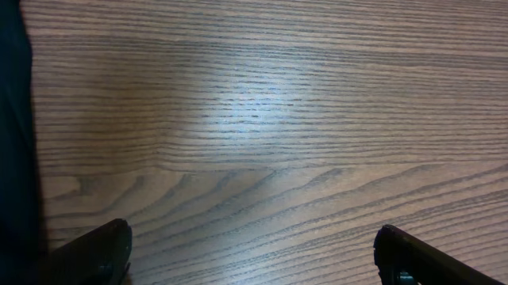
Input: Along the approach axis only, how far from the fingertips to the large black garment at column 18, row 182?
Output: The remaining forward travel before the fingers are even with the large black garment is 5.3cm.
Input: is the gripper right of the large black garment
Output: yes
